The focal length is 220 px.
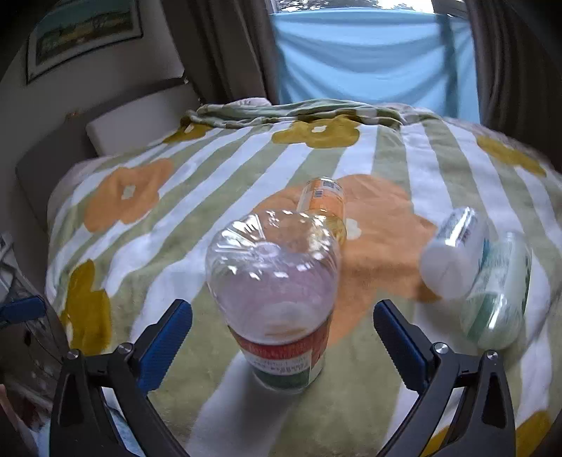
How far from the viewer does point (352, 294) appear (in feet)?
0.620

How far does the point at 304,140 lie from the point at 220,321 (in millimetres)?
467

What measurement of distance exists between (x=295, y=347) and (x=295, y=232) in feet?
0.173

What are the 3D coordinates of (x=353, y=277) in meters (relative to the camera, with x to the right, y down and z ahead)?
(0.070, 0.038, 0.202)

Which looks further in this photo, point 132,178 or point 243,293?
point 132,178

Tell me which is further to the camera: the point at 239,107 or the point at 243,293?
the point at 239,107

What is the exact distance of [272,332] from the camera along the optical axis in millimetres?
84

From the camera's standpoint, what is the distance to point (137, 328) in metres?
0.191

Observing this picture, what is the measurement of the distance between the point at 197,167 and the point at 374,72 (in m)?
0.956

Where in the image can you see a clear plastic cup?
[278,282]

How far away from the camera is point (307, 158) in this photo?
1.404 ft

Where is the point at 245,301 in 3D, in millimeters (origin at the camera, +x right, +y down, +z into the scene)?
(-15, 25, 83)

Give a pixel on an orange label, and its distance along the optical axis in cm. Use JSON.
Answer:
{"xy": [324, 197], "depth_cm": 22.4}

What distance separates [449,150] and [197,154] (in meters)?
0.648

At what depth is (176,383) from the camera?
0.143 meters

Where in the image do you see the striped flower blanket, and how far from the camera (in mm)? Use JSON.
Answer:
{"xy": [218, 162], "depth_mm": 503}

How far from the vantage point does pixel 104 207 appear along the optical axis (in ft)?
1.368

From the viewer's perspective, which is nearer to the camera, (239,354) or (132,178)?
(239,354)

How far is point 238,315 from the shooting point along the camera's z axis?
0.085m

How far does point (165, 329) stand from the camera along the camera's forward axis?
0.264 ft
